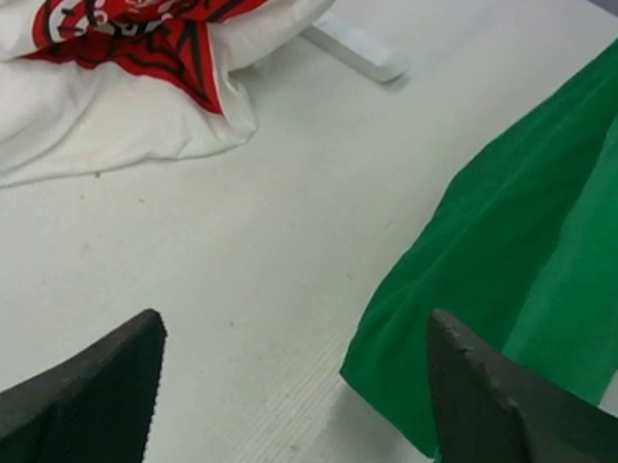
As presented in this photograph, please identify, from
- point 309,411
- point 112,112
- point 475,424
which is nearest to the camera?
point 475,424

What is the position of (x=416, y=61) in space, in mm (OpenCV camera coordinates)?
(110, -174, 661)

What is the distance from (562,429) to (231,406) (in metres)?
0.40

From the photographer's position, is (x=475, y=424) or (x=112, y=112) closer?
(x=475, y=424)

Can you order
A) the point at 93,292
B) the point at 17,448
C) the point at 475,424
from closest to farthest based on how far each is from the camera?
the point at 17,448, the point at 475,424, the point at 93,292

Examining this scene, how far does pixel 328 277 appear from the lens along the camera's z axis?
52.1 centimetres

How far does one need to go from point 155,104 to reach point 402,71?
23.8cm

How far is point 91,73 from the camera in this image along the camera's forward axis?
0.60m

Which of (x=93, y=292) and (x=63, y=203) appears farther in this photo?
(x=63, y=203)

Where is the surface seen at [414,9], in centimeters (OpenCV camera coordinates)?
(11.5, -24.2, 70.4)

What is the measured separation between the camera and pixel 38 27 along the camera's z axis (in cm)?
55.7

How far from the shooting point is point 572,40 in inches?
27.28

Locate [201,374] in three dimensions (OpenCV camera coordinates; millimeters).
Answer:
(-79, 106, 472)

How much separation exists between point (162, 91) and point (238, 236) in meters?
0.16

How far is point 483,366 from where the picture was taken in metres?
0.11

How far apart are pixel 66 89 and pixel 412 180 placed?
321mm

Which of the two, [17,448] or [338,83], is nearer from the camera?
[17,448]

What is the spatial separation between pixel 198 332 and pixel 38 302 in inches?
4.95

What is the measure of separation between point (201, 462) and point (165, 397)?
2.12 inches

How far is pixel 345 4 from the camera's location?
0.70m

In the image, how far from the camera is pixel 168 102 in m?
0.58

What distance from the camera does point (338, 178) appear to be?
574mm

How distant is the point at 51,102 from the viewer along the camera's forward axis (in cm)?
57.6
